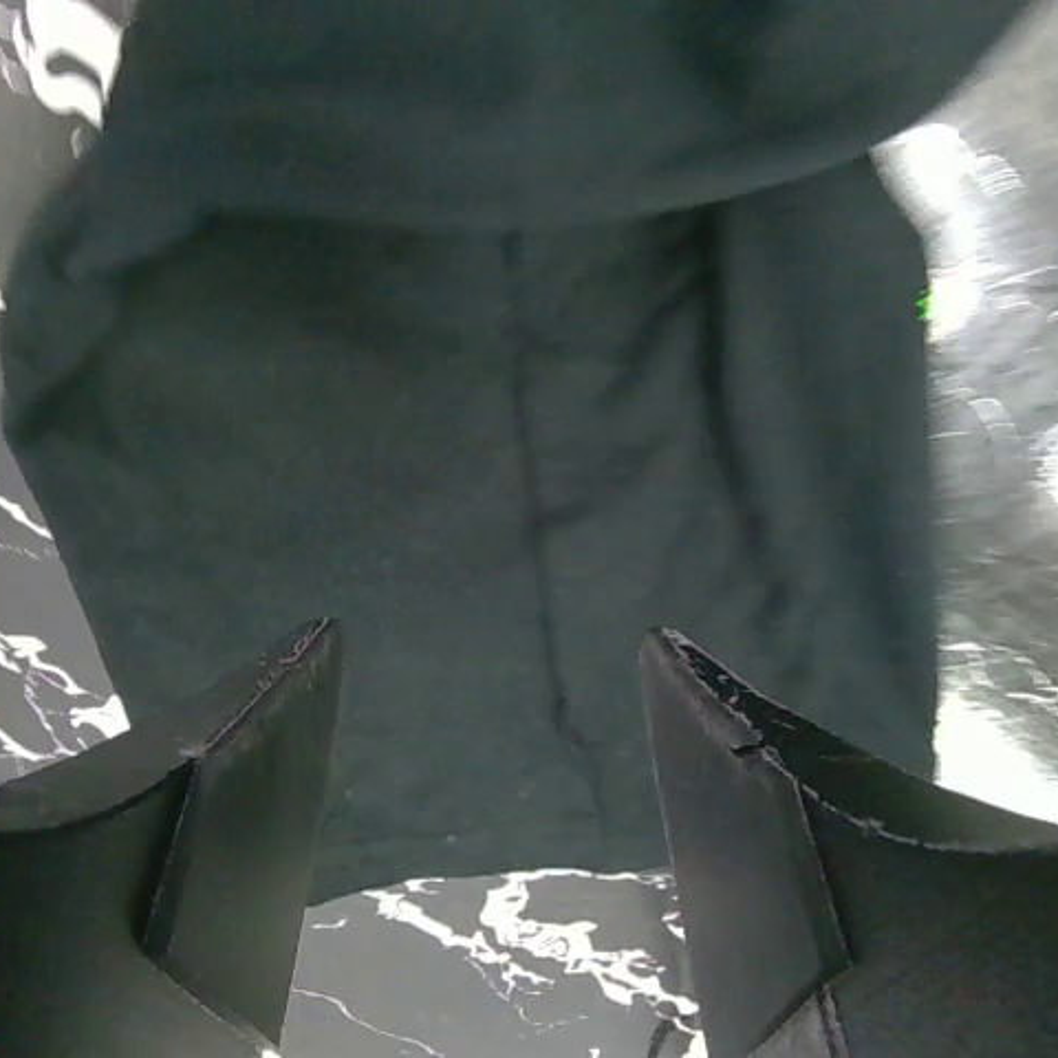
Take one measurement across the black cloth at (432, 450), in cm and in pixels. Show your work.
Actual size ~ 24.5 cm
Opposite edges: (14, 450), (926, 450)
Apparent size = 926 - 14 = 912 px
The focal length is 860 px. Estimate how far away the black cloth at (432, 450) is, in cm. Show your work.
Depth = focal length * actual size / apparent size = 860 * 24.5 / 912 = 23.1 cm
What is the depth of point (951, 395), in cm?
22.6
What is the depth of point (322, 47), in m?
0.185
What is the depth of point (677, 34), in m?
0.184
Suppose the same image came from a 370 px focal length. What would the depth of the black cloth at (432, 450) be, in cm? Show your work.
Depth = focal length * actual size / apparent size = 370 * 24.5 / 912 = 9.9 cm
